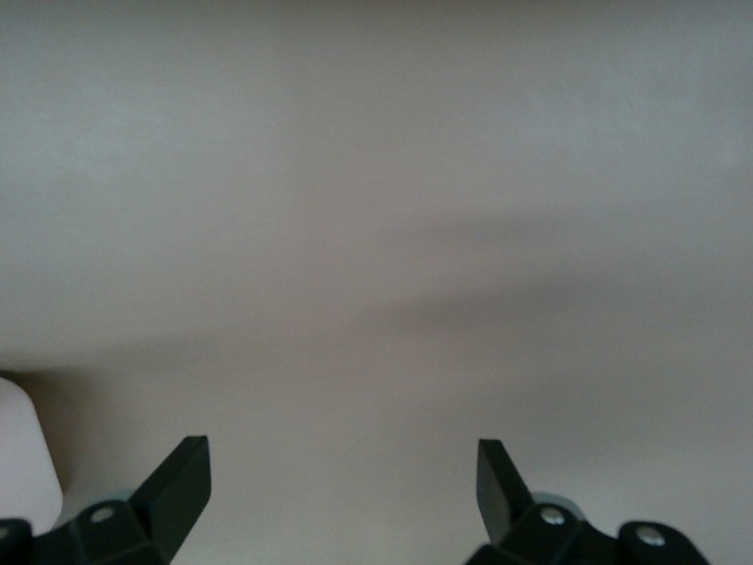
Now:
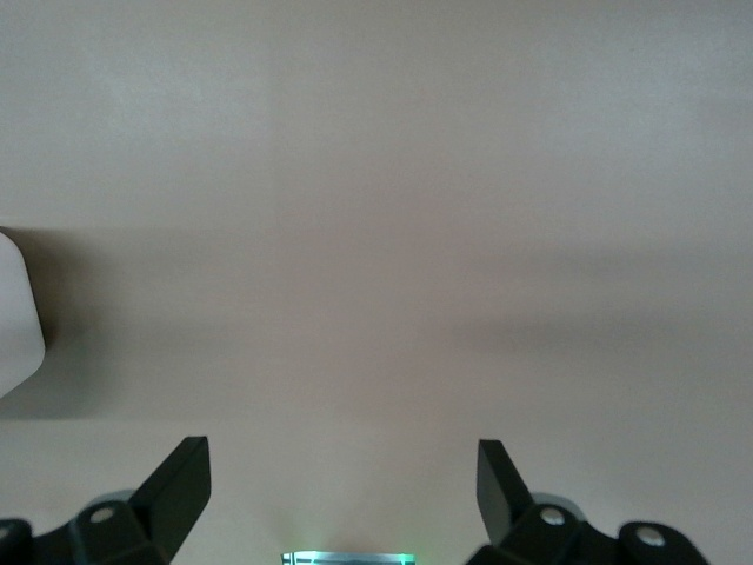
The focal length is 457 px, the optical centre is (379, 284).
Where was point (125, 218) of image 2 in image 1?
[151, 344]
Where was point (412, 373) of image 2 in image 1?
[465, 463]
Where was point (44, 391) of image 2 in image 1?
hidden
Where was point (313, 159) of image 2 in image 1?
[355, 264]
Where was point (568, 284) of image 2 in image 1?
[611, 357]
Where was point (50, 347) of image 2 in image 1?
[67, 492]
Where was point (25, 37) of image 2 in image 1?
[30, 165]
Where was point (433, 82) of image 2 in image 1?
[473, 179]
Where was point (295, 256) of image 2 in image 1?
[341, 362]
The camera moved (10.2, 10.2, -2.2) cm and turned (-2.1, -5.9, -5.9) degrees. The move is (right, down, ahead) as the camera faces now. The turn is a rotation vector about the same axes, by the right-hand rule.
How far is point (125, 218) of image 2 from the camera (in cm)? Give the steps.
In image 1: (151, 344)
Lens distortion: small
Without the rotation = (151, 344) rotated by (2.1, 5.9, 5.9) degrees = (204, 305)
Disparity in y = 305 - 218 = 87 px
Pixels from centre = 305 - 284 = 21 px
Depth = (focal length * move down - pixels from centre * move ahead) / disparity = (457 * 10.2 - 21 * (-2.2)) / 87 = (4661.4 - (-46.2)) / 87 = 4707.6 / 87 = 54.1 cm
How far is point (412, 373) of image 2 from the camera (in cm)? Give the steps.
In image 1: (465, 463)
Lens distortion: small
Without the rotation = (465, 463) rotated by (2.1, 5.9, 5.9) degrees = (495, 458)
Disparity in y = 458 - 373 = 85 px
Pixels from centre = 458 - 284 = 174 px
Depth = (focal length * move down - pixels from centre * move ahead) / disparity = (457 * 10.2 - 174 * (-2.2)) / 85 = (4661.4 - (-382.8)) / 85 = 5044.2 / 85 = 59.3 cm
